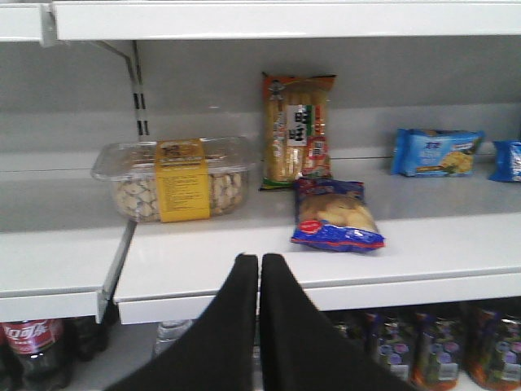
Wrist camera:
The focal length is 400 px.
[request] what's the side-to-side gap from the fingers to the blue snack bag located at (335,221)
Reply in plain English.
[reply] The lateral shift required before the jaws line up with the blue snack bag located at (335,221) is 0.106 m to the right.
[request] If the gripper moves 0.2 m in the direction it points, is it still short of the blue snack bag located at (335,221), or not? Answer yes or no.
[reply] Yes
